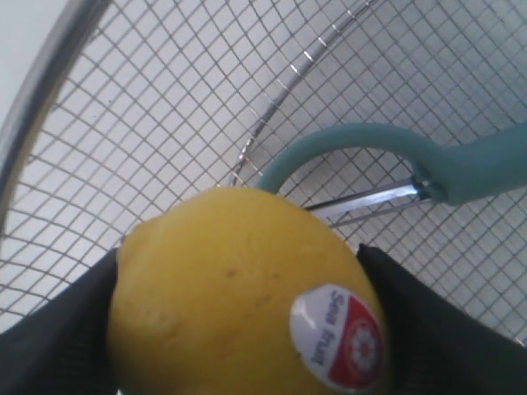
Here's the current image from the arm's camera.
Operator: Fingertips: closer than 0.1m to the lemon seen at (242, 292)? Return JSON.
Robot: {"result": true}
